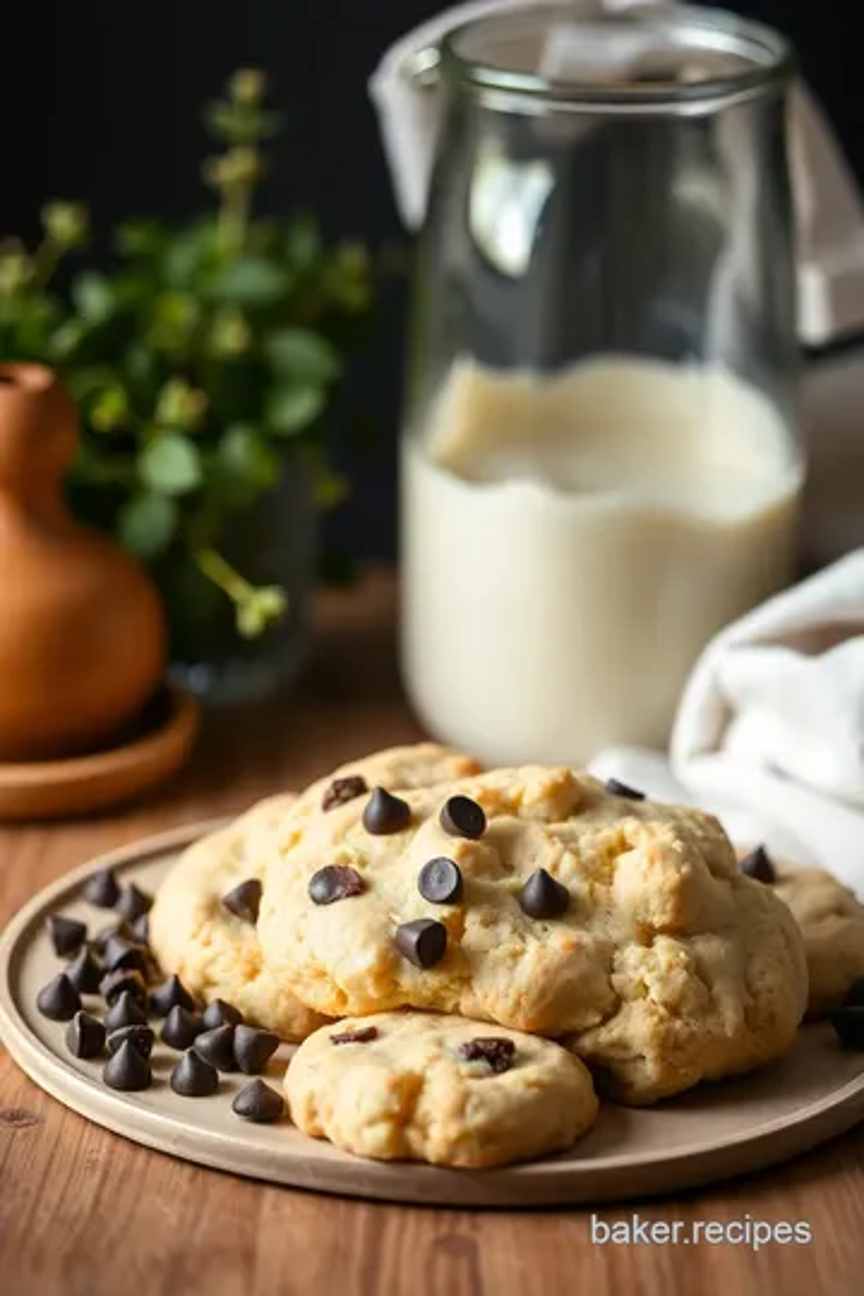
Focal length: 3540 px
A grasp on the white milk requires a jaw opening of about nine centimetres.
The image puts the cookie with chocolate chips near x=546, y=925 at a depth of seventy-two centimetres.
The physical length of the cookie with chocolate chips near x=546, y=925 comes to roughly eleven centimetres.
